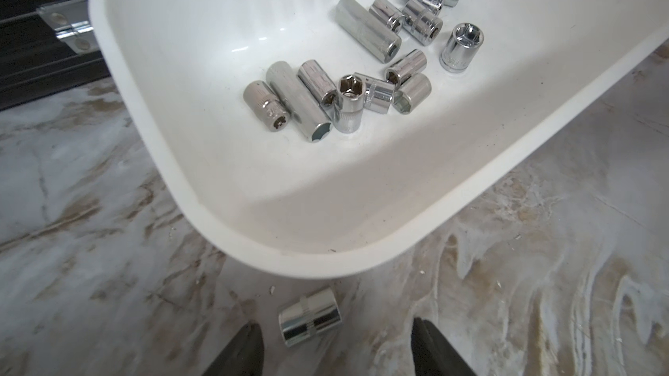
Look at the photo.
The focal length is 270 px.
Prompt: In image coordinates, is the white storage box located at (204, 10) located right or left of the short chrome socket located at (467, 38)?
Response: Left

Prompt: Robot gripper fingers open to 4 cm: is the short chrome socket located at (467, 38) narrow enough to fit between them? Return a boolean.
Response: True

